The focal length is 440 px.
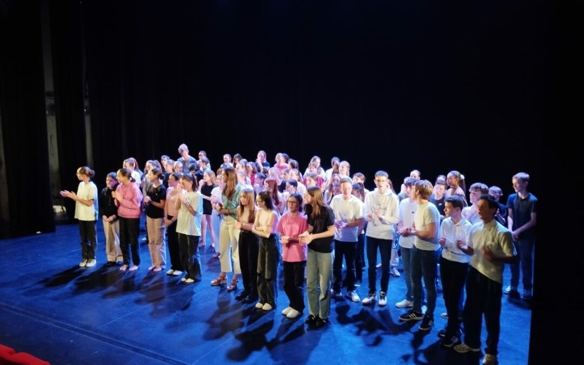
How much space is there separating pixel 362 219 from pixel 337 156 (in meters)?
5.71

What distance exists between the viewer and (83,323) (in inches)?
208

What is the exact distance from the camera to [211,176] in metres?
7.55

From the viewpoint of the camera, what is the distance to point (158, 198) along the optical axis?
22.2ft

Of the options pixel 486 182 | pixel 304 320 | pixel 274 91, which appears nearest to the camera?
pixel 304 320

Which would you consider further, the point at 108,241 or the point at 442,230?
the point at 108,241

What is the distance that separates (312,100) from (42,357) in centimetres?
851

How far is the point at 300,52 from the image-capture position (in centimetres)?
1133

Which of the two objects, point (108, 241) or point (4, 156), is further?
point (4, 156)

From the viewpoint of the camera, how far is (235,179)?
6.16m

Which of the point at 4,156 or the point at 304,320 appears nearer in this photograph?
the point at 304,320

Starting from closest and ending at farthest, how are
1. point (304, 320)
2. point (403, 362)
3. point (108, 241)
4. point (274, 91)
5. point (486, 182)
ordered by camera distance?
point (403, 362) → point (304, 320) → point (108, 241) → point (486, 182) → point (274, 91)

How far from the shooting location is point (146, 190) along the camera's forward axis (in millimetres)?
7043

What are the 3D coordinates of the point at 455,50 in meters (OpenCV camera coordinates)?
(3.44, -2.78, 9.24)

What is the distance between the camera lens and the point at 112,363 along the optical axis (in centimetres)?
438

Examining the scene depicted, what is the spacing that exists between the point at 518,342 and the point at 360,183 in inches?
112

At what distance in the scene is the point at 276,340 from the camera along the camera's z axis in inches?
187

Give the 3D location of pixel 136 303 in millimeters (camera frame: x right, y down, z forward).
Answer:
(-2078, 1619, 5855)

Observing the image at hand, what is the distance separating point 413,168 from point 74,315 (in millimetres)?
7493

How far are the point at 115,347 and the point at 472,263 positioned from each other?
379 centimetres

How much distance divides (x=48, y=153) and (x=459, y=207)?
9.63 meters

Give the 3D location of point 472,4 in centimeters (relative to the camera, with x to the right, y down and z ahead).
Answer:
(365, -361, 888)

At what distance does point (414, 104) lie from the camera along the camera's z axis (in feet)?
32.7
